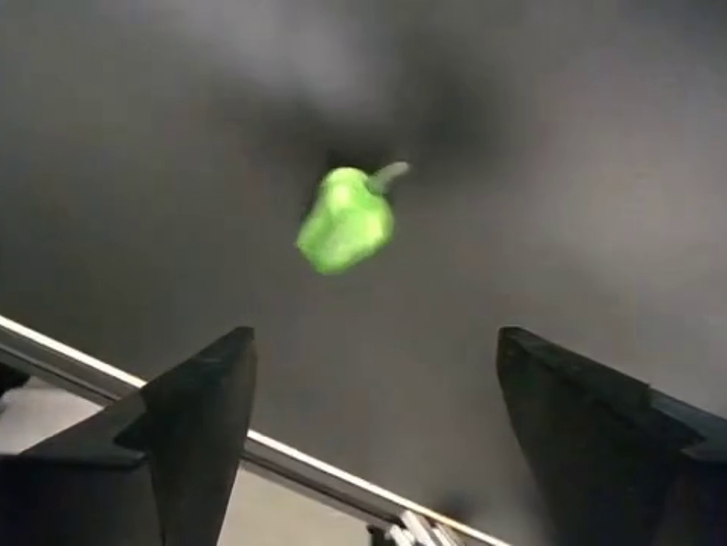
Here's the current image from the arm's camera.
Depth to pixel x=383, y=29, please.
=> That's 16.3 cm.
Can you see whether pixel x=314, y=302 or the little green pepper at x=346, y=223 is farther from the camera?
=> Pixel x=314, y=302, I'd say.
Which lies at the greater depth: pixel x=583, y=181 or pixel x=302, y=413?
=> Looks like pixel x=302, y=413.
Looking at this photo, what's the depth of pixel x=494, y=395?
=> Approximately 22.8 cm.
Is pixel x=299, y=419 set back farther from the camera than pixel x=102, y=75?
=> Yep
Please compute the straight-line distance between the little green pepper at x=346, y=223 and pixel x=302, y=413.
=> My estimate is 11.5 cm.
